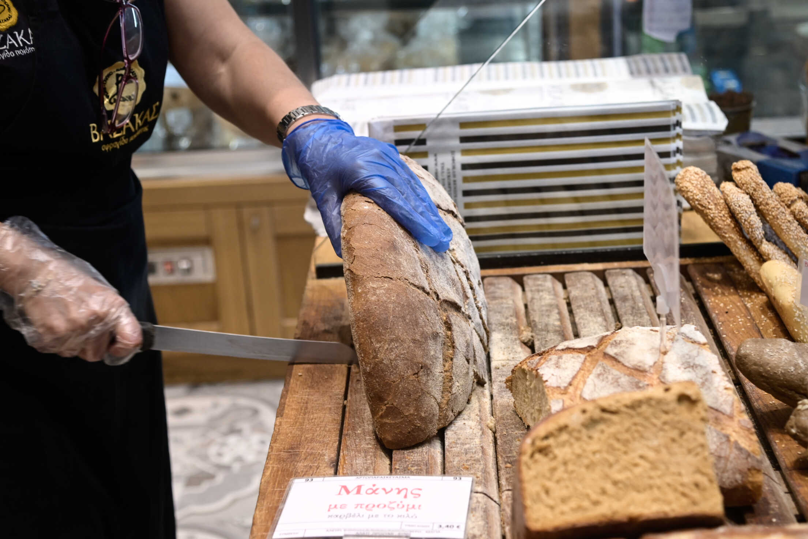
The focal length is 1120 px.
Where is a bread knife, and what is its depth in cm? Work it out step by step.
Position in the image: (244, 345)
Edges: (143, 336), (357, 358)
Size in the image = sqrt((357 - 143)^2 + (358 - 336)^2) = 215 px
Real size ≈ 19.7 cm
Distance from the camera = focal length * real size / size in the image = 1120 * 19.7 / 215 = 102.6 cm
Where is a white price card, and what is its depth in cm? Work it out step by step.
Position in the image: (375, 508)
Edges: (279, 512), (468, 502)
Size in the image = sqrt((468 - 279)^2 + (512 - 502)^2) = 189 px
Real size ≈ 15.1 cm
Distance from the camera = focal length * real size / size in the image = 1120 * 15.1 / 189 = 89.5 cm
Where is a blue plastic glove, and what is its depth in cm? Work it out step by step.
Position in the image: (361, 174)
Edges: (286, 136), (451, 233)
Size in the image = sqrt((451 - 286)^2 + (233 - 136)^2) = 191 px
Real size ≈ 18.3 cm
Distance from the camera = focal length * real size / size in the image = 1120 * 18.3 / 191 = 107.3 cm
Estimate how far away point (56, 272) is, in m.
0.96
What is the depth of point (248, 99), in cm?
119.9
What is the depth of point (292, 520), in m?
0.89
